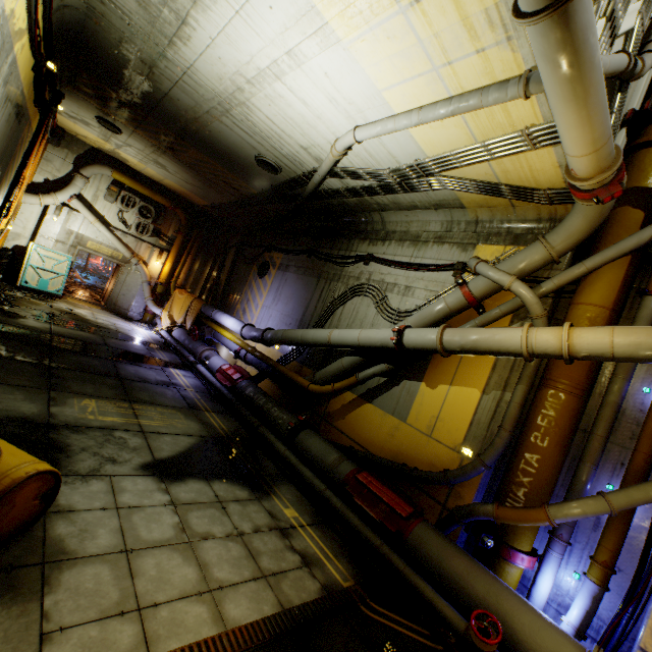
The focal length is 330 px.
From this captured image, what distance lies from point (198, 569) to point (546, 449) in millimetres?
5448

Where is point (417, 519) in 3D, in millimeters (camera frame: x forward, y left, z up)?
(5699, -1594, -3375)

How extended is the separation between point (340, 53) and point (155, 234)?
52.1 feet

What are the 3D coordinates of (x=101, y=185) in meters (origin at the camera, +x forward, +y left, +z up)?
(15.74, 10.85, 6.76)

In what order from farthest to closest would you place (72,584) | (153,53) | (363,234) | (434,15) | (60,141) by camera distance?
(60,141)
(363,234)
(153,53)
(434,15)
(72,584)

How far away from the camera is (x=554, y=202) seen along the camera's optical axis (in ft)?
20.0

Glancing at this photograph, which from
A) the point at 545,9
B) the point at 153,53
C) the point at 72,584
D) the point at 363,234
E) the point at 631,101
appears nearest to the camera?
the point at 545,9

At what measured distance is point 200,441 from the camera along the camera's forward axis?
702 cm

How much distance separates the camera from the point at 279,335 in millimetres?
9906

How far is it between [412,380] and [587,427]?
328cm

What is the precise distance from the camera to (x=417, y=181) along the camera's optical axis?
23.6 feet

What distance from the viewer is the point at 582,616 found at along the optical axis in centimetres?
468

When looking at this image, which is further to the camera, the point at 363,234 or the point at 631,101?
the point at 363,234

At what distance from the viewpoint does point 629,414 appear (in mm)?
5336

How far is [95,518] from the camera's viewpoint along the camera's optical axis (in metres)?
3.99

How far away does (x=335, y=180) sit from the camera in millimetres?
8938

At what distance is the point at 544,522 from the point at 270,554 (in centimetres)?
404

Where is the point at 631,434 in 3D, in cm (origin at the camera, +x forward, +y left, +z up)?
(525, -491, -175)

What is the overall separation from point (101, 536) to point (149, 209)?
1683 centimetres

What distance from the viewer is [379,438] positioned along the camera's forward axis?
7.88 metres

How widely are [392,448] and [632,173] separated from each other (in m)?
6.96

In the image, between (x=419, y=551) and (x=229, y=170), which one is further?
(x=229, y=170)

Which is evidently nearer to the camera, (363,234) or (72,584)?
(72,584)
